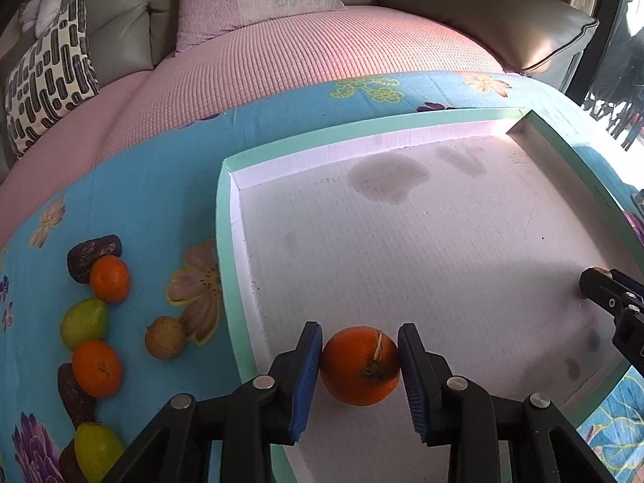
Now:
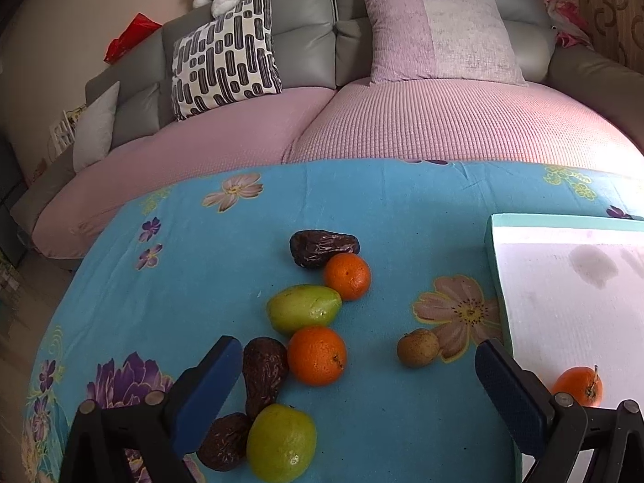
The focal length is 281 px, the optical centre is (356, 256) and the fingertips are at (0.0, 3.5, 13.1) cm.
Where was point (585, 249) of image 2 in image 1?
[375, 159]
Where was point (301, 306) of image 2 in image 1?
[73, 326]
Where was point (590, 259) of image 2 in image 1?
[383, 169]
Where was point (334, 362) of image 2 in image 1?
[102, 372]
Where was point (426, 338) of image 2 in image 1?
[159, 328]
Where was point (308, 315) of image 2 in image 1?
[79, 333]
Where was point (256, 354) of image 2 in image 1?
[61, 382]
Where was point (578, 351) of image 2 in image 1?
[363, 297]
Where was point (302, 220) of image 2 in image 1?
[88, 232]
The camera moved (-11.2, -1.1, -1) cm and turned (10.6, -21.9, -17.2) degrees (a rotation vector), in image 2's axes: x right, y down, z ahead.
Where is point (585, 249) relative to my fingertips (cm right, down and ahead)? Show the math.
Match in image 1: (375, 159)
Lens distortion: too large to triangulate
Depth by eye ≈ 20.4 cm
Right of the camera ≈ 22.0 cm
Down from the camera ≈ -0.7 cm
From the fingertips = (right, down, depth) − fingertips = (22.0, -0.7, 20.4) − (0.0, 3.5, 13.1) = (22.0, -4.2, 7.3) cm
Between the fingers? no
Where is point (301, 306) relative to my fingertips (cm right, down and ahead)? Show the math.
Match in image 1: (73, 326)
Lens distortion: too large to triangulate
Depth by eye ≈ 18.2 cm
Right of the camera ≈ -3.7 cm
Down from the camera ≈ 3.3 cm
From the fingertips = (right, down, depth) − fingertips = (-3.7, 3.3, 18.2) − (0.0, 3.5, 13.1) = (-3.7, -0.2, 5.1) cm
Between the fingers? no
